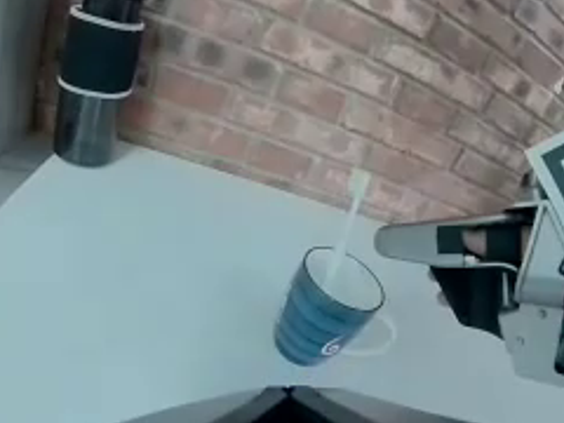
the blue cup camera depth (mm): 265
